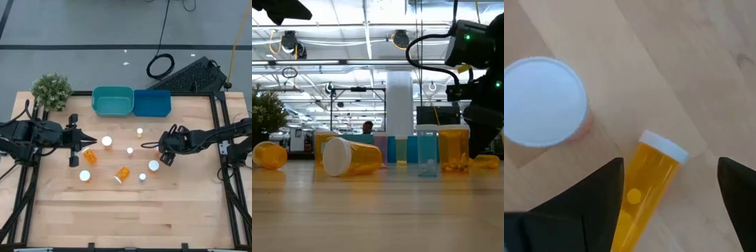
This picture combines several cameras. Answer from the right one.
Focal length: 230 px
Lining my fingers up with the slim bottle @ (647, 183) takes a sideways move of 1.1 cm left.
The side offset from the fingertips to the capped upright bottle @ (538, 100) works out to 4.1 cm left.
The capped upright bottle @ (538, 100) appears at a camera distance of 6.3 cm.
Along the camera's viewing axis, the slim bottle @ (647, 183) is 11.6 cm out.
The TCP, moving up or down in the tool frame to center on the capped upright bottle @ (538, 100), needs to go 4.1 cm up.
